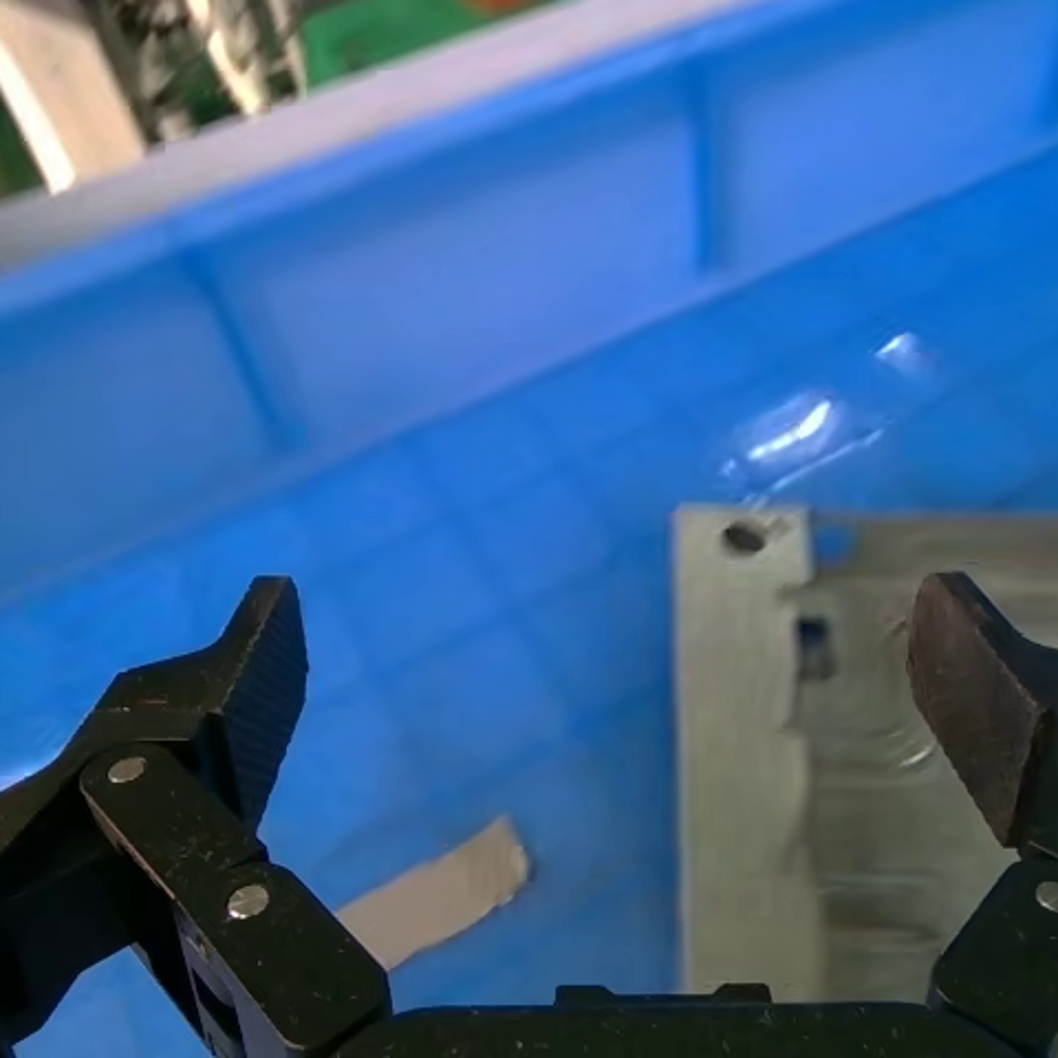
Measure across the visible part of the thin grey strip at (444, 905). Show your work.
True size ≈ 1.8 cm
Endpoints: (421, 863), (461, 934)
Size in the image = sqrt((461 - 421)^2 + (934 - 863)^2) = 81 px
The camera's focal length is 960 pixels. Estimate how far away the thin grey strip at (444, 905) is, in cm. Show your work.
Depth = focal length * true size / size in the image = 960 * 1.8 / 81 = 21.3 cm
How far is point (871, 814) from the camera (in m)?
0.207
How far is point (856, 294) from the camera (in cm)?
31.8
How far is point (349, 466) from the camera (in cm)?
29.8
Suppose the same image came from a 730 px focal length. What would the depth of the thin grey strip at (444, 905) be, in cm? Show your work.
Depth = focal length * true size / size in the image = 730 * 1.8 / 81 = 16.2 cm
